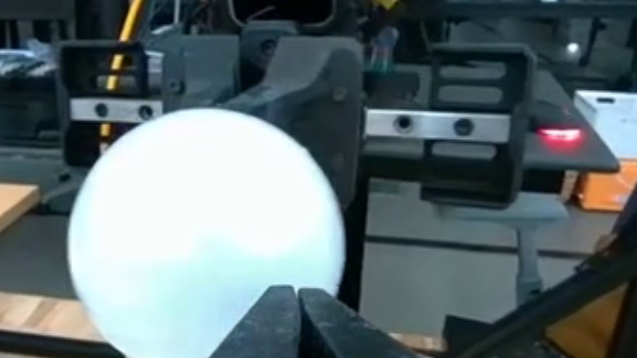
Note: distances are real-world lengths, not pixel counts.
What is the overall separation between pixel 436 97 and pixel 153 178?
137 millimetres

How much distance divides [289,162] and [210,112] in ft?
0.07

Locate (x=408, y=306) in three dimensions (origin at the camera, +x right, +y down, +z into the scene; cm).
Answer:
(30.0, 44.3, 216.8)

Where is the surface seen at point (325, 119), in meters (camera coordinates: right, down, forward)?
(0.001, -0.019, 0.200)

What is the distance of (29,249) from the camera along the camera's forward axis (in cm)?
235.5

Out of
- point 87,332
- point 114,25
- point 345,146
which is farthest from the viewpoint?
point 114,25

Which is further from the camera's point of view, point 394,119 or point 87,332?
point 87,332

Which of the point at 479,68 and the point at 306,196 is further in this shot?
the point at 479,68

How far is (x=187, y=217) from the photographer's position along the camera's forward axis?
0.372 ft

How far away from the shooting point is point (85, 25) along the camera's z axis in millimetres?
3069

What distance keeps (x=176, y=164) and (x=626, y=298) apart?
545mm

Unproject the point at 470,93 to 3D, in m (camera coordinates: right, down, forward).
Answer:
(0.052, -0.030, 0.229)

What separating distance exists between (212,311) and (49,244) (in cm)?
257.8

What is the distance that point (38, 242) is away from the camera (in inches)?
95.88

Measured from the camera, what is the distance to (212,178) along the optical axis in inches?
4.57

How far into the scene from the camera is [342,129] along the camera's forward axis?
20.1cm

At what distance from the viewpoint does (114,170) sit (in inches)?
4.69

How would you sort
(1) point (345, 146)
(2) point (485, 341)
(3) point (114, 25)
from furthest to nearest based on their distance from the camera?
(3) point (114, 25) > (2) point (485, 341) > (1) point (345, 146)

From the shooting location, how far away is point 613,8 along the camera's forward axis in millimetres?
3614

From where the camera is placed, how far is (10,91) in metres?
1.83

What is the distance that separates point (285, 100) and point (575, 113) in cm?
95.1

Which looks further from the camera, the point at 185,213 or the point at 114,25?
the point at 114,25

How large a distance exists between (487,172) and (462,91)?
3.0 cm
